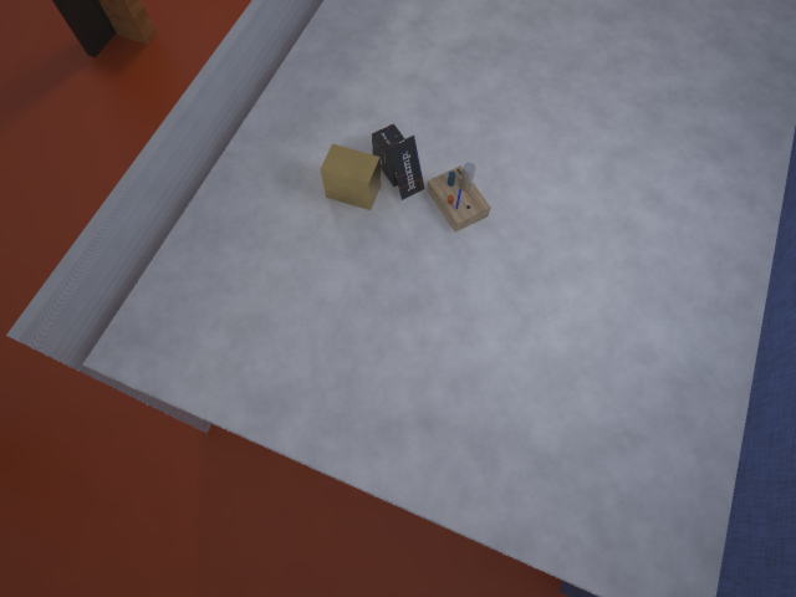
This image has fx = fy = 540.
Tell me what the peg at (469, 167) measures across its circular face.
2.3 centimeters

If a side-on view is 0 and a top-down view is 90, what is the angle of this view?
67 degrees

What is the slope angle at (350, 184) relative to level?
89 degrees

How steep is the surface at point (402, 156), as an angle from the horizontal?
67 degrees

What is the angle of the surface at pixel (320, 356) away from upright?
90 degrees

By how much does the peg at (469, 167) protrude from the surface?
6.1 centimeters

